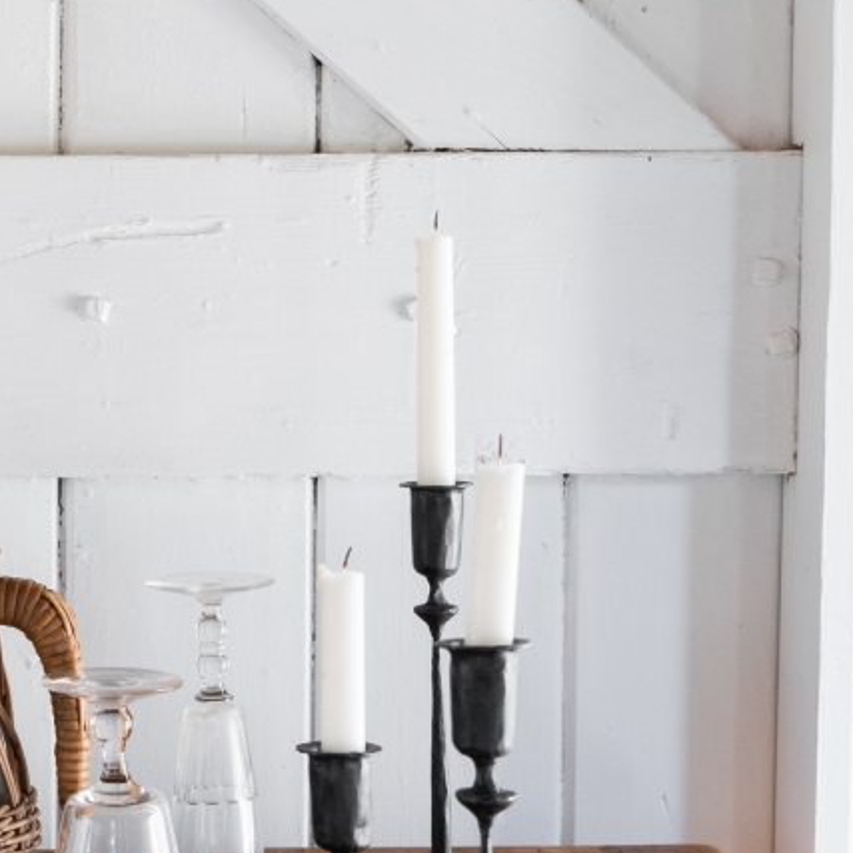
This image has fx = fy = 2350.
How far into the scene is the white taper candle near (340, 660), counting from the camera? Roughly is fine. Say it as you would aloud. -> one hundred seven centimetres
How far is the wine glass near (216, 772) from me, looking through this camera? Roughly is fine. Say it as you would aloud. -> one hundred twenty-eight centimetres
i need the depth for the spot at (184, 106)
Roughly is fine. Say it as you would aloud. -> one hundred forty-eight centimetres
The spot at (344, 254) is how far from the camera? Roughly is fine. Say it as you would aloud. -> one hundred forty-six centimetres
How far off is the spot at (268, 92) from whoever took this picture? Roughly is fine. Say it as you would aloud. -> one hundred forty-eight centimetres
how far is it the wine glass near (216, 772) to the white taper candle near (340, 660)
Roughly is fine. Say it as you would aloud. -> twenty-three centimetres
